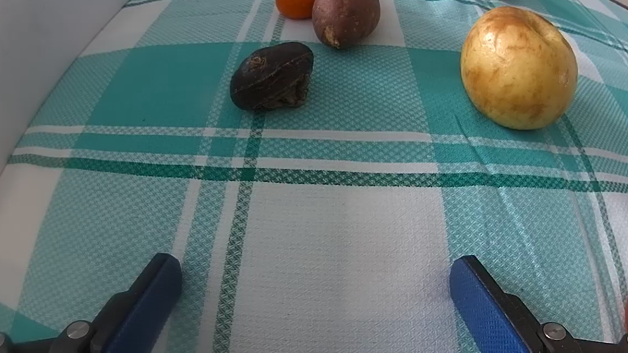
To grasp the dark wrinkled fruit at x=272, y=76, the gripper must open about 1.4 inches.
